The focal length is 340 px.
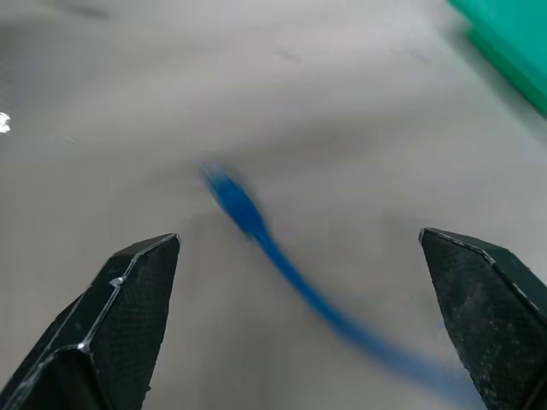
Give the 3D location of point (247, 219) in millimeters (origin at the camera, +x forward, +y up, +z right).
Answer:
(127, -5, -8)

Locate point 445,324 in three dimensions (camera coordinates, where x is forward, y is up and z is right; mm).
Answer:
(87, -31, 46)

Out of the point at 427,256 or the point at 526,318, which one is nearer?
the point at 526,318

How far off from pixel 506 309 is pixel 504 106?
149mm

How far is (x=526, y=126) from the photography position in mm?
164

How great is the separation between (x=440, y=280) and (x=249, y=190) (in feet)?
0.245

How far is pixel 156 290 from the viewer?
0.083 metres

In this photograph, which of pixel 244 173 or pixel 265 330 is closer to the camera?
pixel 265 330

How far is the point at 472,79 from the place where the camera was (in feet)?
0.598

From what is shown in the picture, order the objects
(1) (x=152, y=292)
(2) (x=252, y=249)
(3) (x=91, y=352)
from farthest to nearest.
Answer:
(2) (x=252, y=249), (1) (x=152, y=292), (3) (x=91, y=352)

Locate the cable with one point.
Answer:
(282, 265)

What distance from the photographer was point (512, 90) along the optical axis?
7.00 inches

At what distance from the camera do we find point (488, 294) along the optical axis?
70mm

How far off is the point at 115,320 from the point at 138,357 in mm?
13

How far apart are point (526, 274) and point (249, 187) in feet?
0.306

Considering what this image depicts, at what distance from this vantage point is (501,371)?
66mm

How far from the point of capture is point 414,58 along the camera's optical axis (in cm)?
19.2

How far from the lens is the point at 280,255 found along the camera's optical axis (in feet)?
0.390
